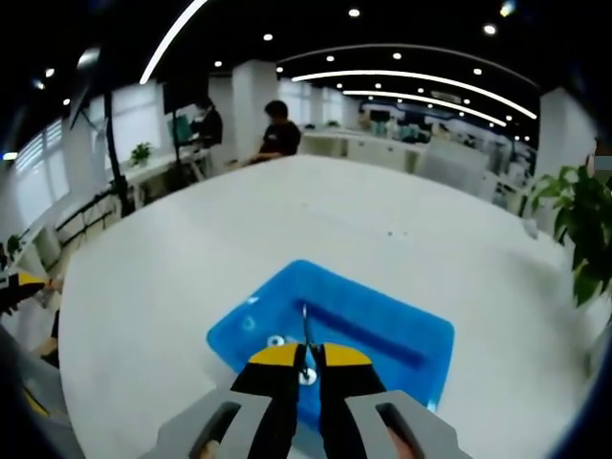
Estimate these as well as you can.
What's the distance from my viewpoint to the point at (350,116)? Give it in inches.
The depth of the point at (350,116) is 193.7 in.
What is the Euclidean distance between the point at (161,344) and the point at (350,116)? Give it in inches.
The 3D distance between the point at (161,344) and the point at (350,116) comes to 245.0 in.
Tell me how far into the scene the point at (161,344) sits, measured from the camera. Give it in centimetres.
The estimated depth of the point at (161,344) from the camera is 16.6 cm.
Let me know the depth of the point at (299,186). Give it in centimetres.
Looking through the camera, the point at (299,186) is about 58.4 cm away.
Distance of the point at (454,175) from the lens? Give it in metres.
The point at (454,175) appears at a camera distance of 0.998 m.
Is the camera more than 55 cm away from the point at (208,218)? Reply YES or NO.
NO
